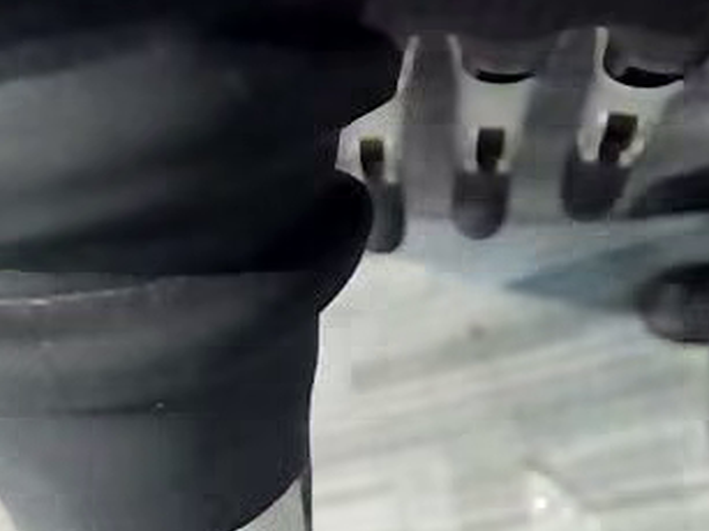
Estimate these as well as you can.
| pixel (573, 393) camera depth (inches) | 23.2 |
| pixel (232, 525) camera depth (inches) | 3.6 |
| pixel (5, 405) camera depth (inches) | 3.1 |
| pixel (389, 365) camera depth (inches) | 26.4 |
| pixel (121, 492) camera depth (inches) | 3.3 |
